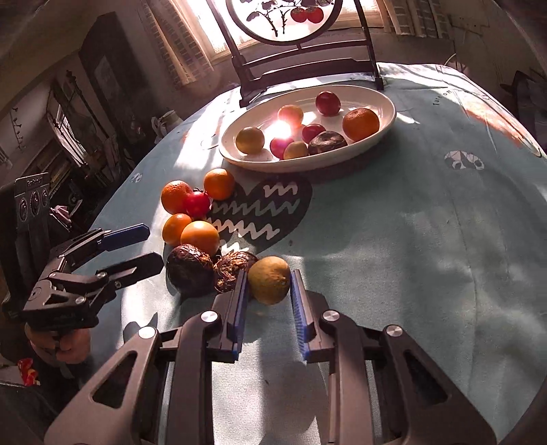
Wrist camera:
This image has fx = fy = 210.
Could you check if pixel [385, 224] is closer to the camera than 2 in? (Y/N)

N

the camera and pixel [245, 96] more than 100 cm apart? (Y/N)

N

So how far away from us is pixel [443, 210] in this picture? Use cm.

About 13.4 cm

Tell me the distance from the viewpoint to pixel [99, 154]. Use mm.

About 1922 mm

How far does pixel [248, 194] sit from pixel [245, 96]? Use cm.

About 40.2 cm

